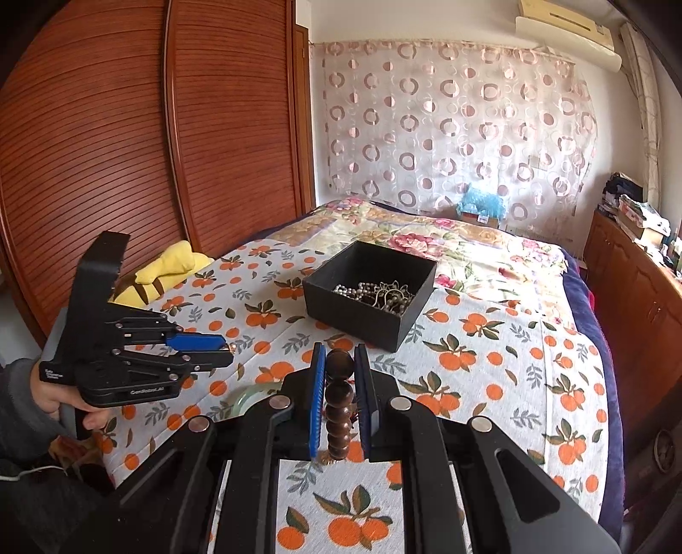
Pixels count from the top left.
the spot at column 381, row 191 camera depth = 7.0 ft
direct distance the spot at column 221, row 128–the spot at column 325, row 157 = 4.9 ft
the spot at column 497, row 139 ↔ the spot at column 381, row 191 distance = 3.6 ft
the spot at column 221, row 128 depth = 2.8 ft
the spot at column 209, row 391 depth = 0.8 ft
